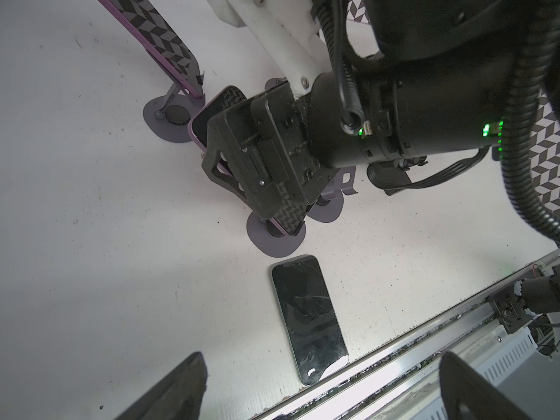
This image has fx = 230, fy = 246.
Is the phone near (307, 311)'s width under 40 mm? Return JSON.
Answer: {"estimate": false}
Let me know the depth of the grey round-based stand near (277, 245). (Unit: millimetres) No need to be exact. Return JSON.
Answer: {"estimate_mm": 341}
